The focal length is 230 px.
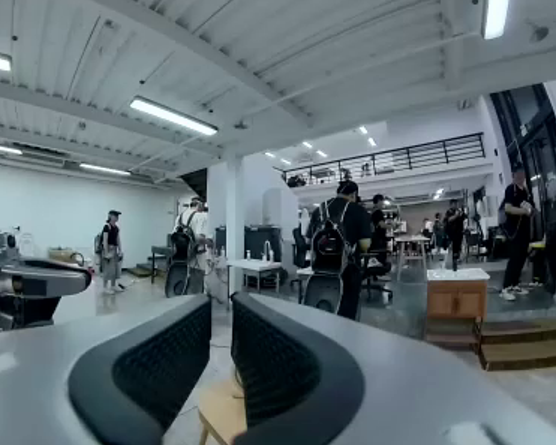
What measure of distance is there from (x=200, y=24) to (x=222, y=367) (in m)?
3.062

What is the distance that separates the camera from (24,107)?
1.659m

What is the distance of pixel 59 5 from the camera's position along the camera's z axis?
675 millimetres

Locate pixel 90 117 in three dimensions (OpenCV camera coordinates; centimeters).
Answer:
(-247.5, -137.6, 214.3)

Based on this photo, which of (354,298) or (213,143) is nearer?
(354,298)

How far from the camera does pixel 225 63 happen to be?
1.707 meters

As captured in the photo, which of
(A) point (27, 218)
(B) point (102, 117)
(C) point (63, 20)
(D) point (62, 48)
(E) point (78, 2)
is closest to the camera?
(E) point (78, 2)

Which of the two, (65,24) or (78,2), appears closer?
(78,2)

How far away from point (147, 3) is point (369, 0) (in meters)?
1.680

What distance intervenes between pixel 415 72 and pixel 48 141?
588.7 centimetres

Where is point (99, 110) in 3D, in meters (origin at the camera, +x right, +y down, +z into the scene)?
(-2.402, -1.516, 2.219)

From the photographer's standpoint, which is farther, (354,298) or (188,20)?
(354,298)

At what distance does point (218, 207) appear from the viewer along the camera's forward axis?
14.330ft

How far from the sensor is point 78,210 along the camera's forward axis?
4.008 m

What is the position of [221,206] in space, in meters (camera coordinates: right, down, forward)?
(-1.106, -0.313, 4.326)

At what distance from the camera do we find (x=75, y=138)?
2937 millimetres

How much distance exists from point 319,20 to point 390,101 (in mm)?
1537

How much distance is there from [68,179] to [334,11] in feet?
19.341

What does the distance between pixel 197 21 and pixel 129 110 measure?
1.827 m

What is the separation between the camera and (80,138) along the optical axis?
2963mm

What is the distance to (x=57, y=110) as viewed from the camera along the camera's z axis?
5.774 feet

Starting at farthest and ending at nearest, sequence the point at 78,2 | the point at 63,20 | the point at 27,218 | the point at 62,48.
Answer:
the point at 27,218 → the point at 62,48 → the point at 63,20 → the point at 78,2

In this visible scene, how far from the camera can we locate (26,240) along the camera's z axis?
3.122 m
